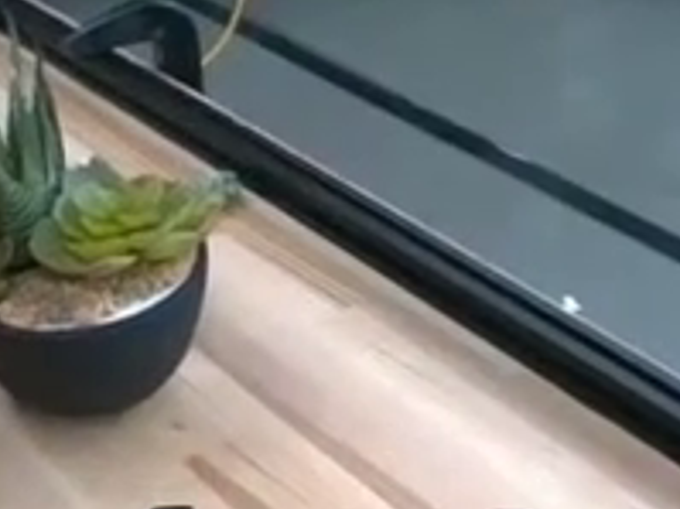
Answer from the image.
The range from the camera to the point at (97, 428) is 42.2 cm.
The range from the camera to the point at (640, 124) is 251.0 cm.
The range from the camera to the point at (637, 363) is 44.4 cm.
